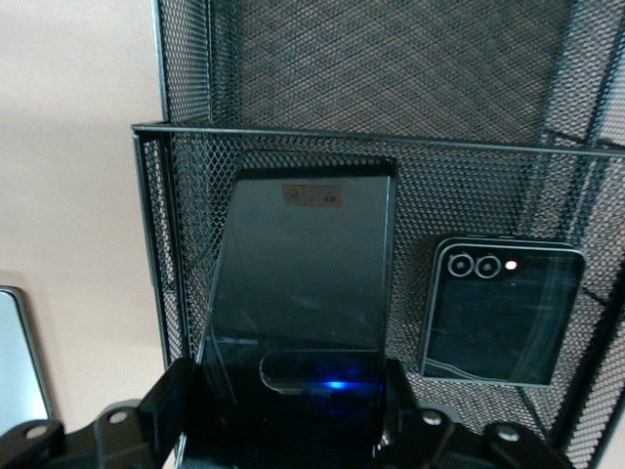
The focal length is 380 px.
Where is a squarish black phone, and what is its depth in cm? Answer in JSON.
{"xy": [499, 314], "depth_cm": 19.1}
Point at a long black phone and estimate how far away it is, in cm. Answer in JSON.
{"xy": [297, 314], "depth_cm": 14.5}
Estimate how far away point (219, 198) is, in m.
0.225
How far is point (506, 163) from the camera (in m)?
0.294
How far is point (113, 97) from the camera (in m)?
0.301
